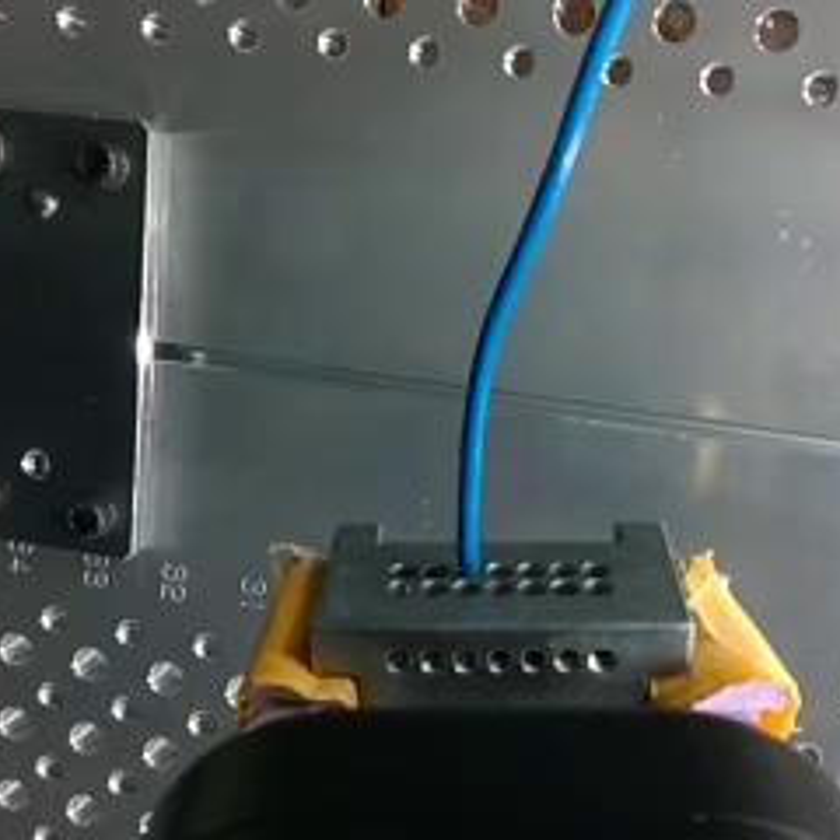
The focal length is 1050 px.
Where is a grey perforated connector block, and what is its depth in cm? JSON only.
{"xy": [554, 631], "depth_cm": 11.3}
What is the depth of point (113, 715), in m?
0.263
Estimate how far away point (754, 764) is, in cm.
8.0
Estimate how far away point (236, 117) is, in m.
0.230
